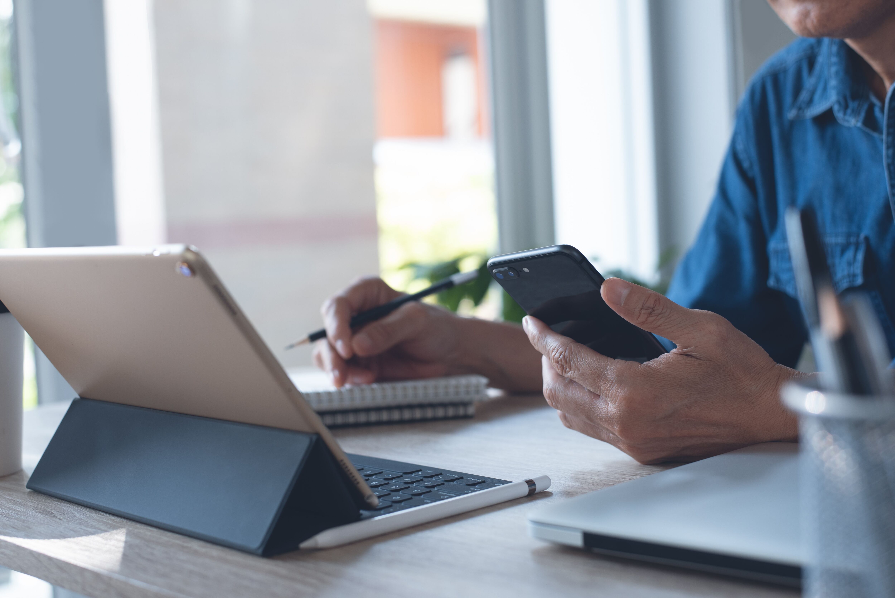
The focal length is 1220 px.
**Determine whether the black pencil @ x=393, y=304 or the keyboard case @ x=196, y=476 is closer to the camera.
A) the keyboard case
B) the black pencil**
A

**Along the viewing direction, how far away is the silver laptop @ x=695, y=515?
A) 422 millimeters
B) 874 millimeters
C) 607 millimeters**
C

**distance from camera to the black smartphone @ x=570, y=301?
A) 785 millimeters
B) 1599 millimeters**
A

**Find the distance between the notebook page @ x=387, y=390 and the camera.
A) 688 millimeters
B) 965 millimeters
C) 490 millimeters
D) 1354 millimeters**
B

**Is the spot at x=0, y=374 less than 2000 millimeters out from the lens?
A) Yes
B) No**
A

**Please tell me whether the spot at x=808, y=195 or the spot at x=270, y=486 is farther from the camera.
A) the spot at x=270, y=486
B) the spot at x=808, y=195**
B

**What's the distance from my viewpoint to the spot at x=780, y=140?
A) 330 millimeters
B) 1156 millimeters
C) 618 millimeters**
B

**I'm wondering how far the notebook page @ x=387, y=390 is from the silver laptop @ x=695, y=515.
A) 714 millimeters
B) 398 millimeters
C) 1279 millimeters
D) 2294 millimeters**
B

